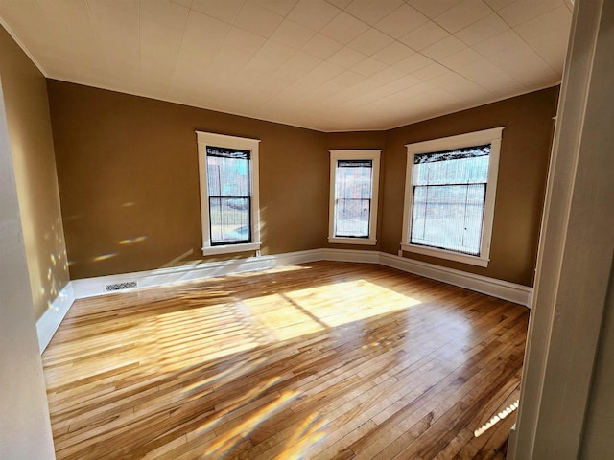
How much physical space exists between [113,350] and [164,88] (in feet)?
9.83

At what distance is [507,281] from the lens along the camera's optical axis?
11.1 ft

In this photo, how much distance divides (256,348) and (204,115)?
3429 millimetres

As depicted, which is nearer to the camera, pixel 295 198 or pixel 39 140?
pixel 39 140

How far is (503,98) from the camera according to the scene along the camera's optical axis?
3.30m

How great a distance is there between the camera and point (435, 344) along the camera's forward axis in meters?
2.33

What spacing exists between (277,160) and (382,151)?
202 cm

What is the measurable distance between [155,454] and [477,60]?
12.8ft

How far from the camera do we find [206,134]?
3883 mm

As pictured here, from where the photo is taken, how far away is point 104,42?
7.43 feet

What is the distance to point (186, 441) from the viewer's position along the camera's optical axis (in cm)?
139

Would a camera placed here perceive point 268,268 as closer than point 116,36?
No

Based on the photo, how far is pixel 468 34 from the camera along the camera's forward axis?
2096 millimetres

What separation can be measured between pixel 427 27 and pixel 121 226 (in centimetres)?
405

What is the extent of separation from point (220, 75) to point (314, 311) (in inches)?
113

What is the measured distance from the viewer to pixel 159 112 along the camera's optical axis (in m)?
3.56

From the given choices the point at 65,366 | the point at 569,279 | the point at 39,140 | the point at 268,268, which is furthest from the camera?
the point at 268,268

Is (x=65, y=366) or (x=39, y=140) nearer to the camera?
(x=65, y=366)

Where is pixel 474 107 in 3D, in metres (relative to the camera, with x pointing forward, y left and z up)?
(3.62, -2.37, 1.73)

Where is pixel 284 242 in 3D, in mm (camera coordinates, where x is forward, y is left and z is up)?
(4941, 436, -251)

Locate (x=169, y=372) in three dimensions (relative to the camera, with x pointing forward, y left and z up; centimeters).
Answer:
(193, 104, -108)

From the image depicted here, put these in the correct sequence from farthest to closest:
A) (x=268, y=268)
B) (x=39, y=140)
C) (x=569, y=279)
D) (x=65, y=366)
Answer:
(x=268, y=268) > (x=39, y=140) > (x=65, y=366) > (x=569, y=279)

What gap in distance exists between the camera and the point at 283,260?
16.2 ft
